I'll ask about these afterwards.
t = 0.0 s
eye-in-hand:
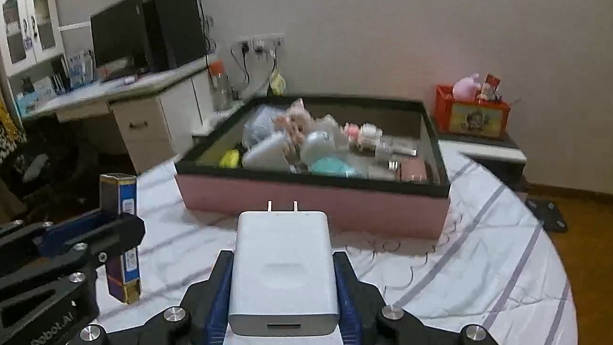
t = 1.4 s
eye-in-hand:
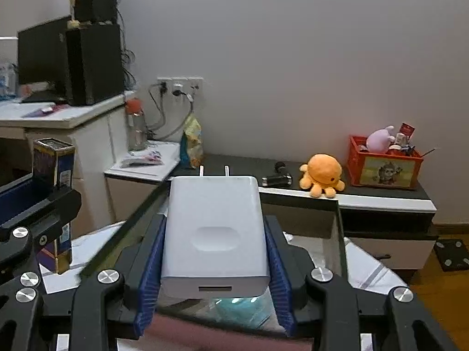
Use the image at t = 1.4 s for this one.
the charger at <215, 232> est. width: 0.038 meters
